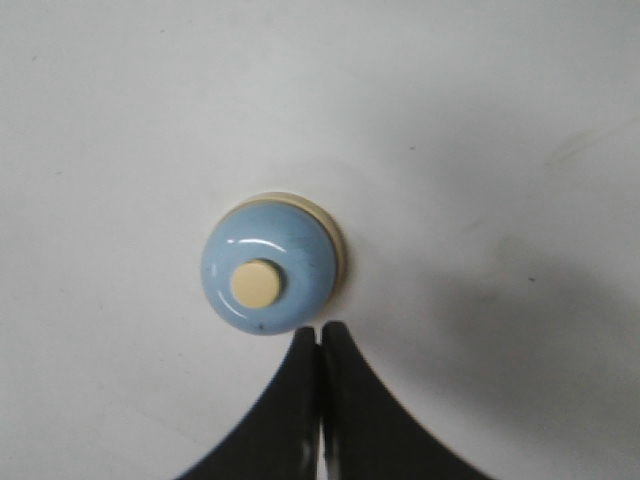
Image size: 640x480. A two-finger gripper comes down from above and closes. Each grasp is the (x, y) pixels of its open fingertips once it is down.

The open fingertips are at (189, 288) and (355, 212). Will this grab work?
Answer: Yes

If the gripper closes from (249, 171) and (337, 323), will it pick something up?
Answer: Yes

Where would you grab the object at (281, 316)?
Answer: [[205, 204], [345, 315]]

